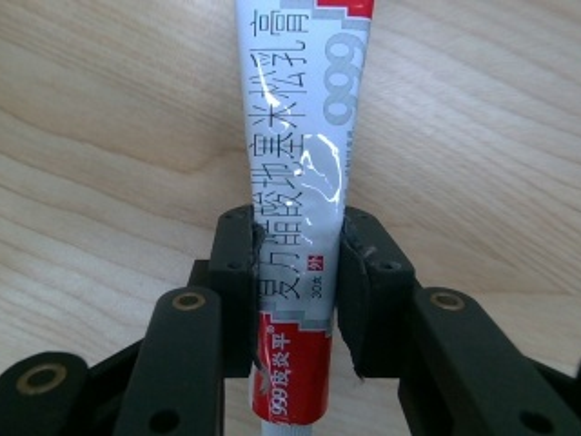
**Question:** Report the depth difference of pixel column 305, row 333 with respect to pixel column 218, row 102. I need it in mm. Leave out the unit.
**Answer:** -27

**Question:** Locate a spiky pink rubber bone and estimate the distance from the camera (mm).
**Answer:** not in this picture

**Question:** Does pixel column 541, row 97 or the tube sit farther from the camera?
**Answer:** pixel column 541, row 97

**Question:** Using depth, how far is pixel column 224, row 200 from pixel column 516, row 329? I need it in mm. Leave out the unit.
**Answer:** 99

